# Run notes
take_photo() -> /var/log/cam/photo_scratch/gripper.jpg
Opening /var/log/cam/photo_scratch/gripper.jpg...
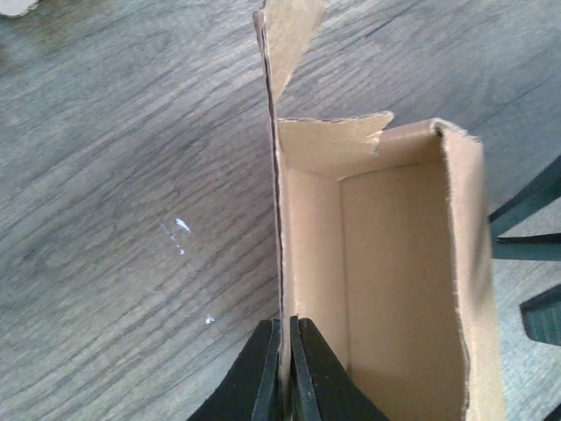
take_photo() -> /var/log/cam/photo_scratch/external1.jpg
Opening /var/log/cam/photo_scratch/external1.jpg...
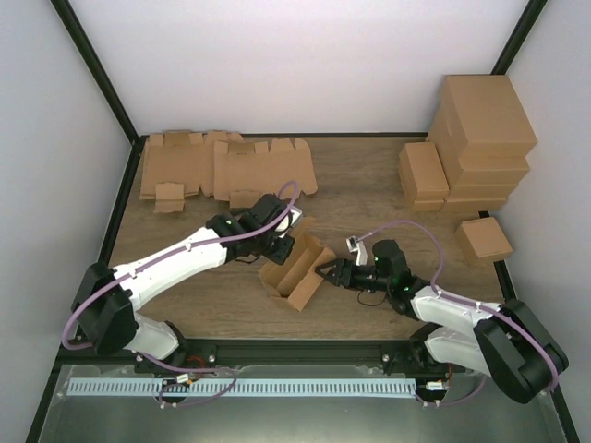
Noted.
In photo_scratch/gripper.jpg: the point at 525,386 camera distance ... 25 centimeters
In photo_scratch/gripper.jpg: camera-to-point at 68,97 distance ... 22 centimeters
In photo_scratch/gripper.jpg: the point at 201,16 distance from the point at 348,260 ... 20 centimeters
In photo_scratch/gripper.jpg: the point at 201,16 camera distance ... 24 centimeters
